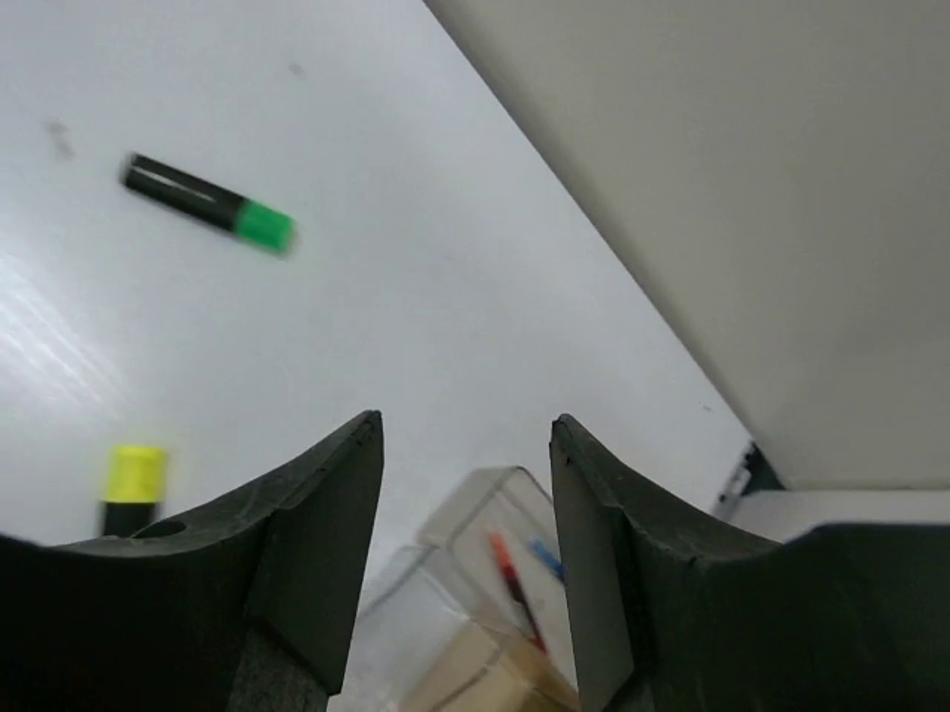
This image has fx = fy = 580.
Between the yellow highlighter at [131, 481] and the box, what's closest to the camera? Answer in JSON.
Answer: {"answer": "yellow highlighter"}
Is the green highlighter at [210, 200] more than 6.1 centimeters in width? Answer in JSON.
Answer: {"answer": false}
